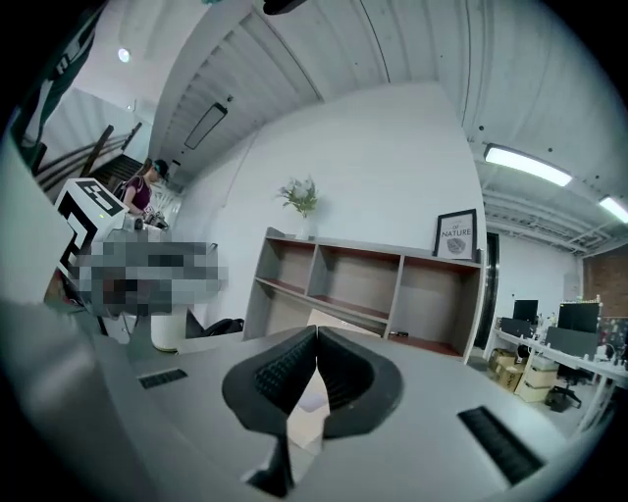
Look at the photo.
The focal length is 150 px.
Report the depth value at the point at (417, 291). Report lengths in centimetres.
48.7 cm
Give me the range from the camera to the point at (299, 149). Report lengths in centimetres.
105.8 cm
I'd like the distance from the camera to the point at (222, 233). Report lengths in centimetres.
129.8 cm
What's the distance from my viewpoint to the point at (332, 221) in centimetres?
75.1 cm
